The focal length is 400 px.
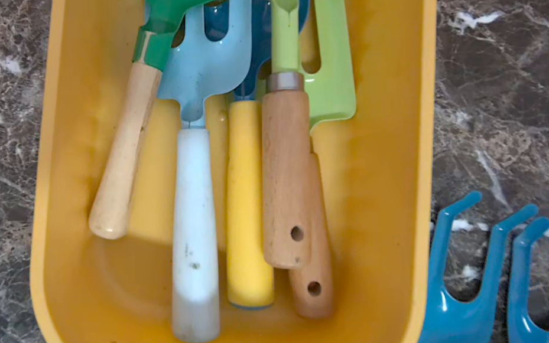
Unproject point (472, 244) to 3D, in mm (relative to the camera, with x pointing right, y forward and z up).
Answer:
(109, 266, -38)

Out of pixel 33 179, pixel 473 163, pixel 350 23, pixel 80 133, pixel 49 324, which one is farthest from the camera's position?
pixel 473 163

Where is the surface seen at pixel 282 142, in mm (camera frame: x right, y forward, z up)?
(2, 200, 14)

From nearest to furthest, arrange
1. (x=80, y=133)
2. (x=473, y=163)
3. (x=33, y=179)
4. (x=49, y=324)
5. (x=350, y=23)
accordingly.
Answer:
(x=49, y=324), (x=80, y=133), (x=33, y=179), (x=350, y=23), (x=473, y=163)

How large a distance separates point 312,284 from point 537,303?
0.139 meters

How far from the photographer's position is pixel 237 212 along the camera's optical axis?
21.4 centimetres

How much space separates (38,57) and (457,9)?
0.823 ft

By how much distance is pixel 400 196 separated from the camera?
0.645ft

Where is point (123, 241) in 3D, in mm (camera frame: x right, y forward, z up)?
(-87, 217, -38)

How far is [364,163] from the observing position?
222mm

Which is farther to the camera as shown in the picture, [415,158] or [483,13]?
[483,13]

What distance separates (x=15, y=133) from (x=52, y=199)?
7.8 centimetres

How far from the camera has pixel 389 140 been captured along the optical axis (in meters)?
0.204

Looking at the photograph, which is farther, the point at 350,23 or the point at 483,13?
the point at 483,13

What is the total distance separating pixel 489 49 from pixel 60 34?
0.801ft

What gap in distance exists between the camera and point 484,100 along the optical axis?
268 millimetres

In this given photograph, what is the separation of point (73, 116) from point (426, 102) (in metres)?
0.159

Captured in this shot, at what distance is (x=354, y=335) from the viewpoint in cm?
20.4

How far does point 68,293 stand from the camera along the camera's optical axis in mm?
172

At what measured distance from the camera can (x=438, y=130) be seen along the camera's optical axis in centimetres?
26.1

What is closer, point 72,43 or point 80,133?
point 72,43

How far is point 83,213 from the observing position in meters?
0.197

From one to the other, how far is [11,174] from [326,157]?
0.598 ft
